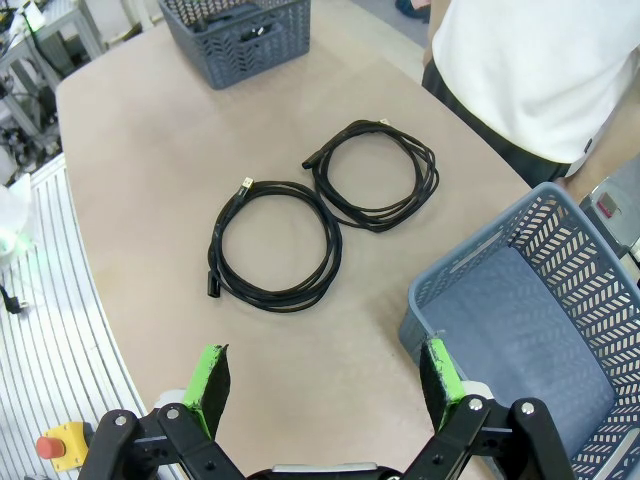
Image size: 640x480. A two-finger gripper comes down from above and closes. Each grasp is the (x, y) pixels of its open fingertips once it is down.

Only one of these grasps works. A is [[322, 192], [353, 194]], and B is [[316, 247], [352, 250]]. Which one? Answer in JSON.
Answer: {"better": "B", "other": "misses"}

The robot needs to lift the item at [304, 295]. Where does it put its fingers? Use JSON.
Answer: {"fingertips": [[205, 221], [247, 227]]}

